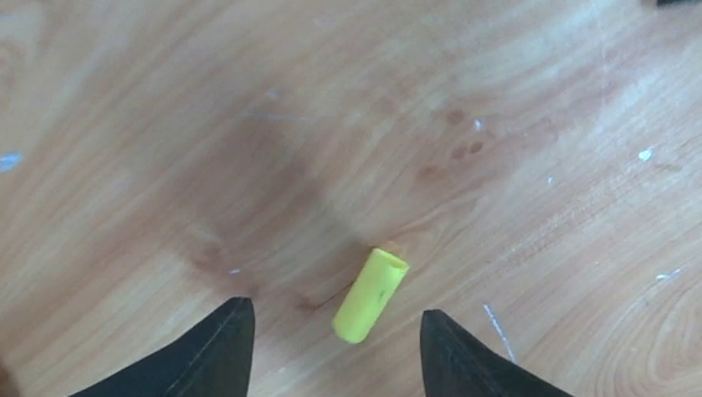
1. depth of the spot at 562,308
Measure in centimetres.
18.2 cm.
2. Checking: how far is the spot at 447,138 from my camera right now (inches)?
6.8 in.
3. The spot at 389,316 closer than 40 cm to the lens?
Yep.
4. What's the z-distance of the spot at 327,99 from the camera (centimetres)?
17.3 cm.
